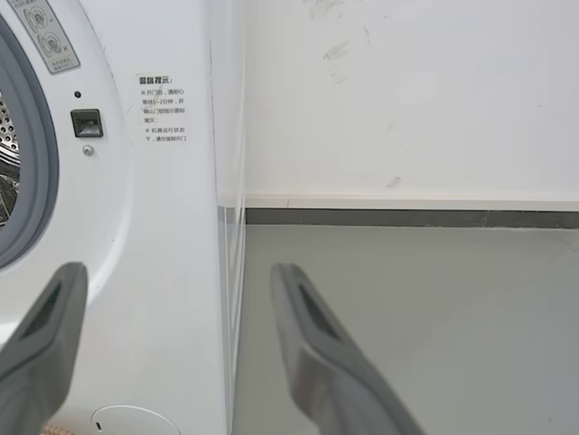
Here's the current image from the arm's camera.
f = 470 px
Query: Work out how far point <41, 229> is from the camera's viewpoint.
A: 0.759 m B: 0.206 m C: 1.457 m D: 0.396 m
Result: D: 0.396 m
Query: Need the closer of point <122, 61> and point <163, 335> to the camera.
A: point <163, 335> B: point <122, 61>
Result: B: point <122, 61>
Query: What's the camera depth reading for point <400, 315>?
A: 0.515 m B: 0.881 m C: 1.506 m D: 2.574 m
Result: B: 0.881 m
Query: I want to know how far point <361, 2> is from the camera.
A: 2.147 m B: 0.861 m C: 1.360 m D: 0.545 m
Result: B: 0.861 m
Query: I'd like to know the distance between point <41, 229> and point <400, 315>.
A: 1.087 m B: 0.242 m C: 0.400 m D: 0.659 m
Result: D: 0.659 m
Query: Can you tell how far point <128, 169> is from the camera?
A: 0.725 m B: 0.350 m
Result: B: 0.350 m
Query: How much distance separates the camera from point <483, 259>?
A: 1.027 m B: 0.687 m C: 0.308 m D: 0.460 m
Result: A: 1.027 m
